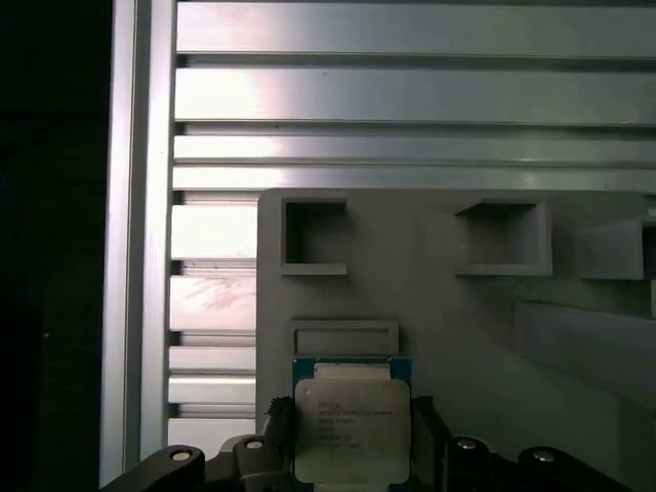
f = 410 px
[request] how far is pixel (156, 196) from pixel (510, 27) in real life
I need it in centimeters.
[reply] approx. 22.6 cm
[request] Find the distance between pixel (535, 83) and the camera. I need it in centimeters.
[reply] approx. 23.2 cm
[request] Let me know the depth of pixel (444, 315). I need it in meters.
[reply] approx. 0.221 m
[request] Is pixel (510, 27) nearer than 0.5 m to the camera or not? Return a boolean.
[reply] true
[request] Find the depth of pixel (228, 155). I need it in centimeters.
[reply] approx. 23.2 cm
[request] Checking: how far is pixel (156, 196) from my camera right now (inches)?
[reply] approx. 9.0 in
